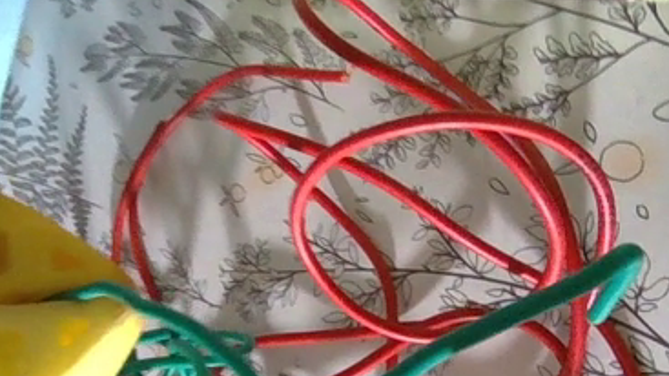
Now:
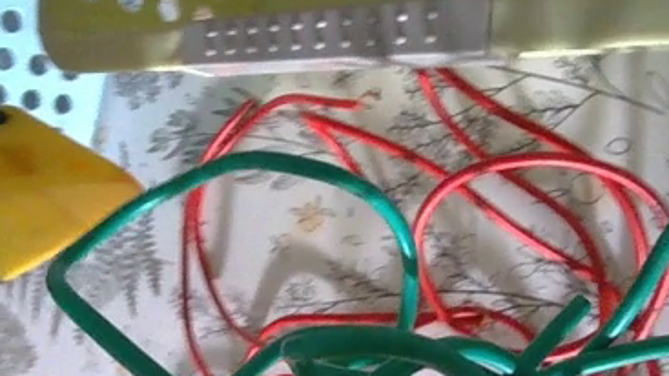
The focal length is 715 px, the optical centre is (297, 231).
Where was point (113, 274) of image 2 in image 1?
hidden
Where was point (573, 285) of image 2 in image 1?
hidden
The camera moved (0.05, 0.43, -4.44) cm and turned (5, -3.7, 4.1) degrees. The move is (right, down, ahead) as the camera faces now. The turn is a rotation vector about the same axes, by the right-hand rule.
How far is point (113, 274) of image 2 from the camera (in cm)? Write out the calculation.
In image 1: hidden, so can't triangulate
Depth ≈ 32.5 cm
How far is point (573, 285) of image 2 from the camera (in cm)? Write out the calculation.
In image 1: hidden, so can't triangulate
Depth ≈ 19.7 cm
